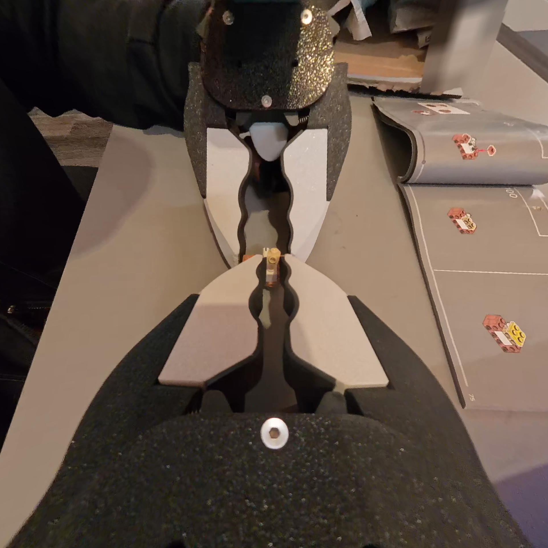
[request] Need depth of the open grey instruction booklet at (475,267) from the camera. Roughly is fine.
[reply] 18 cm
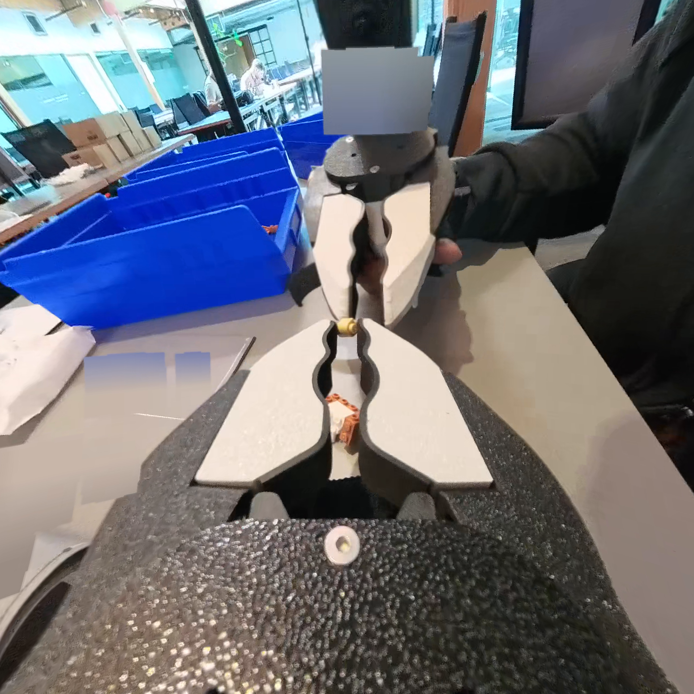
[request] Need depth of point (219,116) from the camera. Roughly is fine.
[reply] 349 cm
